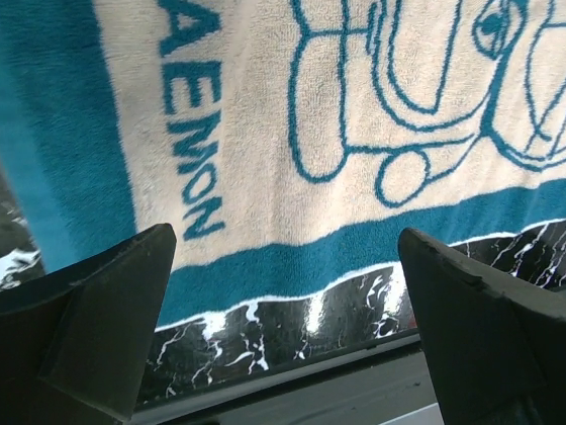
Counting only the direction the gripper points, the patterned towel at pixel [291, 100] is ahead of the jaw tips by 9.0 cm.
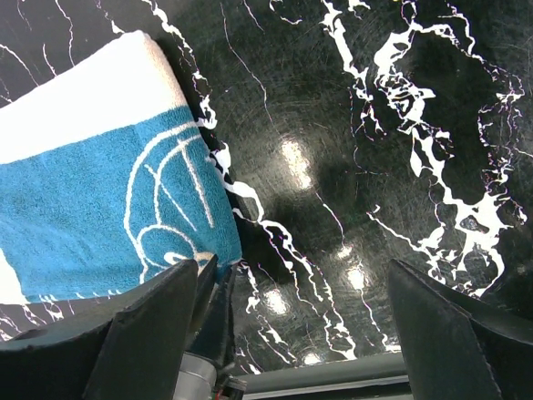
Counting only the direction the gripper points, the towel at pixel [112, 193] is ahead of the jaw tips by 12.6 cm.
